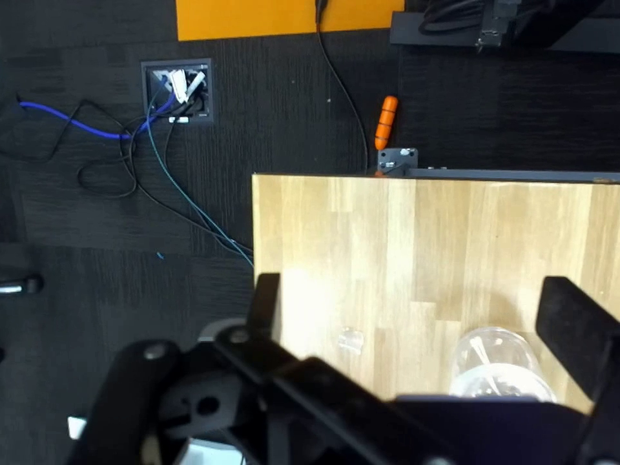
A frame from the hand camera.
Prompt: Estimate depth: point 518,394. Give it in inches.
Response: The depth is 16.3in.

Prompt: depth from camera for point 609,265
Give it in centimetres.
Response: The depth is 44.8cm.

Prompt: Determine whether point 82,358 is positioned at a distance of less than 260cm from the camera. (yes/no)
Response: yes

